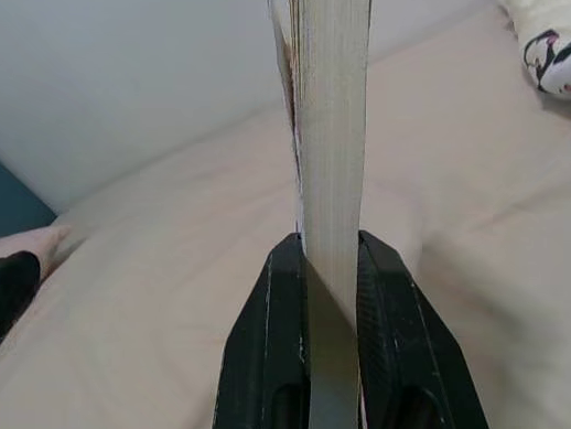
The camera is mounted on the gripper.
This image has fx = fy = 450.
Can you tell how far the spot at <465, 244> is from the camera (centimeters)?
37.3 cm
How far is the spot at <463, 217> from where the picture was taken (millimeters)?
396 mm
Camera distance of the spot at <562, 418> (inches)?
9.7 in
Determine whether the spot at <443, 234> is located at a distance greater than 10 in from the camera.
yes
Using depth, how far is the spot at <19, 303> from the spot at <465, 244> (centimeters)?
32.2 cm
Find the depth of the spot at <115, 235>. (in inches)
35.0 in
